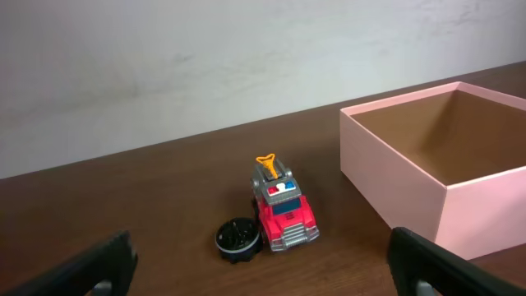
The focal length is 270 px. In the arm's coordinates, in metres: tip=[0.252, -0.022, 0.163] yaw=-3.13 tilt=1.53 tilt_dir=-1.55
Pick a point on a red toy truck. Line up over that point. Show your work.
Red toy truck: at (282, 208)
Going straight down, the gripper lands: below the picture
Gap right in the picture ≈ 0.002 m
Gap up in the picture ≈ 0.153 m
Picture right, in the arm's axes = (cos(yaw), sin(yaw)) = (cos(-3.13), sin(-3.13)) = (-1.000, -0.012)
Picture up, in the arm's axes = (-sin(yaw), cos(yaw)) = (0.012, -1.000)
Move = gap right · picture right + gap up · picture up = 0.002 · (-1.000, -0.012) + 0.153 · (0.012, -1.000) = (0.000, -0.153) m
New position = tip + move = (0.252, -0.022) + (0.000, -0.153) = (0.252, -0.175) m
Length of the move = √(0.000² + (-0.153)²) = 0.153 m
Already lined up (within 0.02 m)? 0.153 ≥ 0.02, so no
